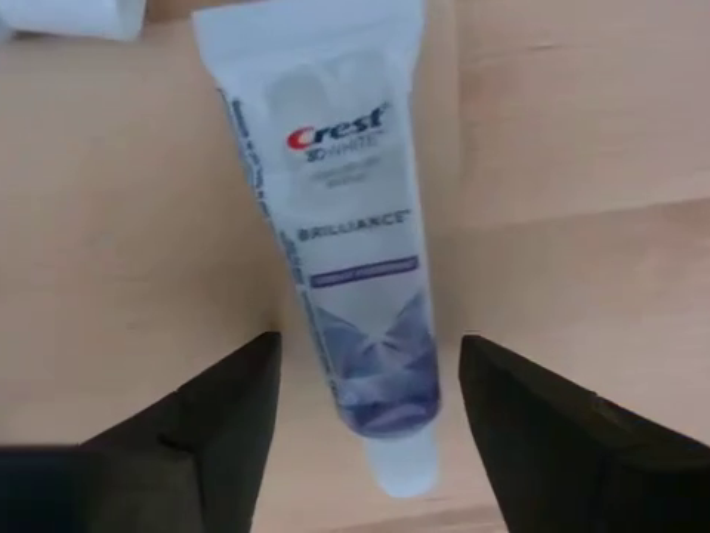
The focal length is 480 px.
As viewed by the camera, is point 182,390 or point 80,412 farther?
point 80,412

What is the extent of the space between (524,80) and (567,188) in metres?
0.025

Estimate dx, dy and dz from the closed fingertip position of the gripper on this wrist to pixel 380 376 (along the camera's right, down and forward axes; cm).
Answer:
(-0.1, 0.2, -1.6)

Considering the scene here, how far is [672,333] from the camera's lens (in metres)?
0.123

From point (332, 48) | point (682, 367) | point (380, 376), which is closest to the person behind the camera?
point (332, 48)

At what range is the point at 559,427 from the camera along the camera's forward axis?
2.71 inches

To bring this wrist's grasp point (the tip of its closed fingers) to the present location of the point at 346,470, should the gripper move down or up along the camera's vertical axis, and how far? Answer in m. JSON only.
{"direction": "down", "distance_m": 0.036}

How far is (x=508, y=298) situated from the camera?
114 millimetres

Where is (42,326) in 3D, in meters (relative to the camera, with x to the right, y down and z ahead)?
(-0.069, 0.013, 0.101)

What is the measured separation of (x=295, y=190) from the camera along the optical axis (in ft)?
0.258

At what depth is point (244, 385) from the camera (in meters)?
0.076

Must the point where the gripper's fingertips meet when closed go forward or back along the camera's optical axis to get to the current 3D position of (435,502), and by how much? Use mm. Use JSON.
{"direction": "forward", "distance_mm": 30}

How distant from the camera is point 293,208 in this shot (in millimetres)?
80

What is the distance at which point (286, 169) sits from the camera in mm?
77

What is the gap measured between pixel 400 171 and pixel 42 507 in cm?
6.3

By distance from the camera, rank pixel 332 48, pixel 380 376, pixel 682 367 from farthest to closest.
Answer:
pixel 682 367
pixel 380 376
pixel 332 48

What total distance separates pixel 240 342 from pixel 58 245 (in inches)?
1.69

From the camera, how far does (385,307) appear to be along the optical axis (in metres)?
0.088

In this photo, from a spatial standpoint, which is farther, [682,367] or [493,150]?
[682,367]

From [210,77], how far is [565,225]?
0.262 ft

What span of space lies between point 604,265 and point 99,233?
4.37 inches

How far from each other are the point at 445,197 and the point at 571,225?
30 millimetres

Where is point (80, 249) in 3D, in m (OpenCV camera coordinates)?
(-0.057, -0.004, 0.096)

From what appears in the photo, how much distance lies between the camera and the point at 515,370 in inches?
3.37

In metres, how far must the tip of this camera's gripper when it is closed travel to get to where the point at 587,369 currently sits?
0.056

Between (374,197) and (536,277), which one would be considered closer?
(374,197)

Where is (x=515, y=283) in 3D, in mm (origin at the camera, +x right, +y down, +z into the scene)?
(37, 4, 112)
